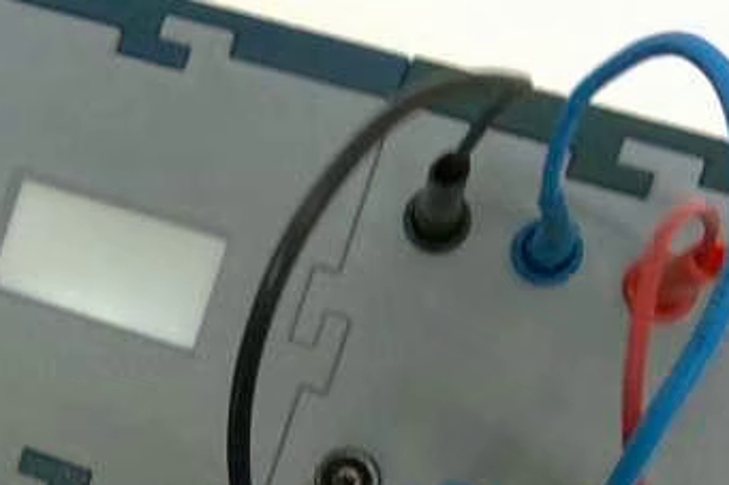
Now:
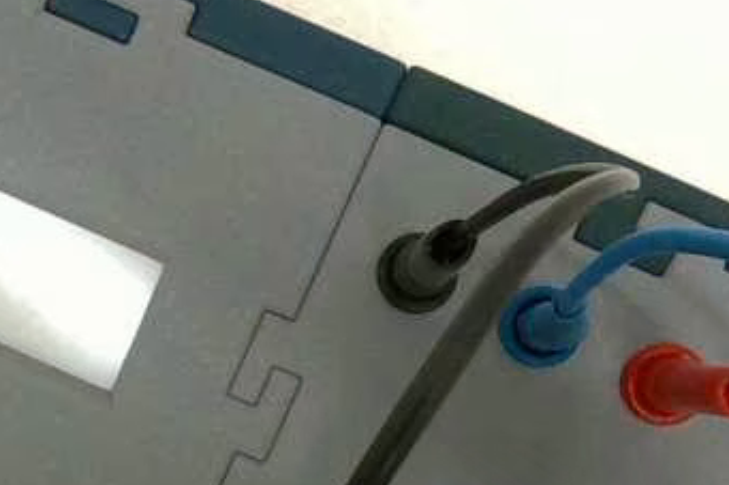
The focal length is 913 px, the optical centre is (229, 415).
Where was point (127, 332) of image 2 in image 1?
[201, 299]
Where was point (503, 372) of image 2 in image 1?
[520, 292]
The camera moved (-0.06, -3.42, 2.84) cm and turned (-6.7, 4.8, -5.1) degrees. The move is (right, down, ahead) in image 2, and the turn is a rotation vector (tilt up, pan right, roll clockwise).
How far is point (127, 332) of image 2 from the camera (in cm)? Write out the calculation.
Same point in image 1: (201, 299)
Lens distortion: small
Corrected for the turn = (201, 299) rotated by (6.7, -4.8, 5.1) degrees = (138, 182)
Parallax in y = 182 − 332 = -150 px
Pixels from centre = 182 − 415 = -233 px
Depth = (focal length × move down − pixels from centre × move ahead) / parallax = (913 × (-3.42) − (-233) × 2.84) / (-150) = (-3122.46 − (-661.72)) / (-150) = -2460.74 / (-150) = 16.4 cm
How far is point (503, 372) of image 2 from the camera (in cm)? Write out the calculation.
Same point in image 1: (520, 292)
Lens distortion: small
Corrected for the turn = (520, 292) rotated by (6.7, -4.8, 5.1) degrees = (457, 209)
Parallax in y = 209 − 372 = -163 px
Pixels from centre = 209 − 415 = -206 px
Depth = (focal length × move down − pixels from centre × move ahead) / parallax = (913 × (-3.42) − (-206) × 2.84) / (-163) = (-3122.46 − (-585.04)) / (-163) = -2537.42 / (-163) = 15.6 cm
